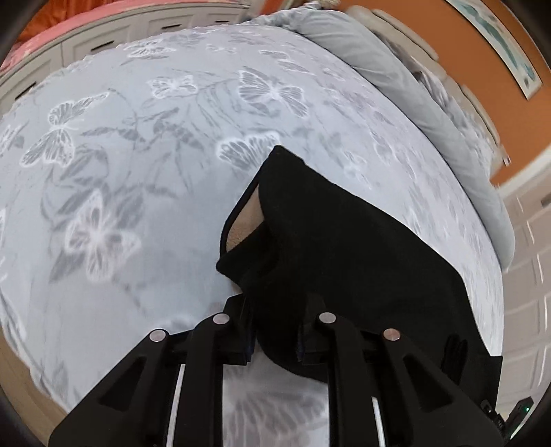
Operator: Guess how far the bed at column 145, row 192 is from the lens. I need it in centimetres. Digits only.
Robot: 15.2
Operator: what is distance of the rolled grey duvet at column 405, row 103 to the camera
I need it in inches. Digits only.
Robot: 24.5
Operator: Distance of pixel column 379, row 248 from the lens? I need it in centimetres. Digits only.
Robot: 18.0
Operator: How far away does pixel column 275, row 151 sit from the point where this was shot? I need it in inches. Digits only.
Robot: 7.8
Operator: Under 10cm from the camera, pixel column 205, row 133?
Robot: no
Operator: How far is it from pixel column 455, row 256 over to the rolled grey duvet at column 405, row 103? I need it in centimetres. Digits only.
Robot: 63.5
